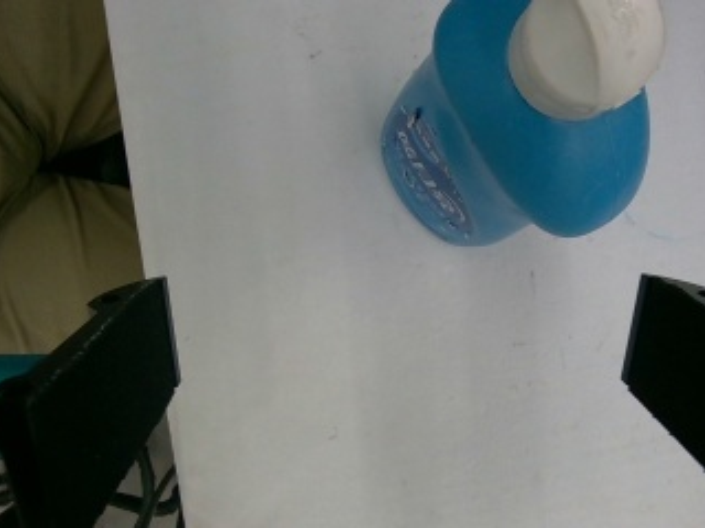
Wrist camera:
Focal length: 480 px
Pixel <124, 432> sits 8 centimetres from the camera.
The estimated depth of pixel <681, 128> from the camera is 30 centimetres.
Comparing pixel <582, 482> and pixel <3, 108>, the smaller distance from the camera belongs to pixel <582, 482>.
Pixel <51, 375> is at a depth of 6 centimetres.
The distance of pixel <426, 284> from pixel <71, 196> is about 35 centimetres.
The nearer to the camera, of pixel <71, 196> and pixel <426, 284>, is pixel <426, 284>.
